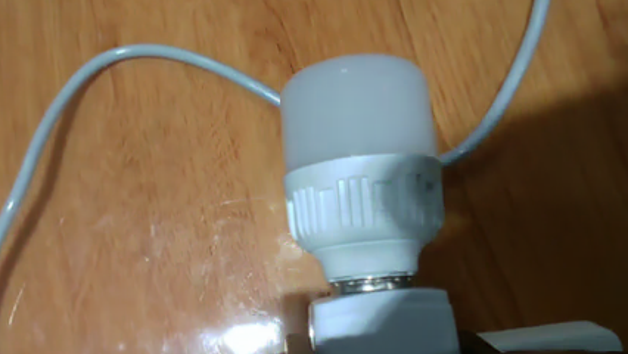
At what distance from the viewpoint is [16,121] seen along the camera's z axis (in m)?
0.340

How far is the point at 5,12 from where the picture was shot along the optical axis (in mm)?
349

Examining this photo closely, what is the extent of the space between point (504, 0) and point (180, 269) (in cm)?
21.1

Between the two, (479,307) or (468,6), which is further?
(468,6)

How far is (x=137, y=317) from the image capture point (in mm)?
324

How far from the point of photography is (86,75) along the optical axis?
1.099 feet

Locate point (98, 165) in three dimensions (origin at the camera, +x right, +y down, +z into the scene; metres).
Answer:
(-0.111, -0.006, 0.336)

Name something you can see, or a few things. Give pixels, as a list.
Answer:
- round white bulb [357, 101]

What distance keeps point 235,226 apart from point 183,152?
0.046 metres

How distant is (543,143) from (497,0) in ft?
0.248

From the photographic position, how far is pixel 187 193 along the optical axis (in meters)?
0.333

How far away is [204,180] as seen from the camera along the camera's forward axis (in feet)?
1.096

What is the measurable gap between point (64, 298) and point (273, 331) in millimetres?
106

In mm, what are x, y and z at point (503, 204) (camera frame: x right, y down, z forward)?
(91, 13, 330)

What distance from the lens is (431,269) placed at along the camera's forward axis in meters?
0.326

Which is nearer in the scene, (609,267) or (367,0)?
(609,267)

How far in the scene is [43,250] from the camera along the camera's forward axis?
12.97 inches

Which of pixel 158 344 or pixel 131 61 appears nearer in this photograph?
pixel 158 344
